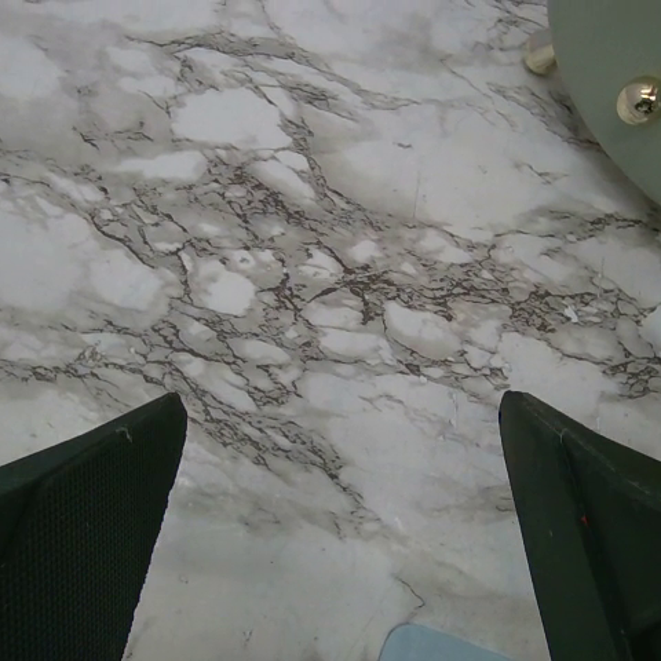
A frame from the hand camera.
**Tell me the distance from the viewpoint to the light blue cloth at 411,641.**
About 8.2 in.

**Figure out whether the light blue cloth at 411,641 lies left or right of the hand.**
It's right for the light blue cloth at 411,641.

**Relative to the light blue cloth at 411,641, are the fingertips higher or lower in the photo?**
The fingertips are higher in the photo.

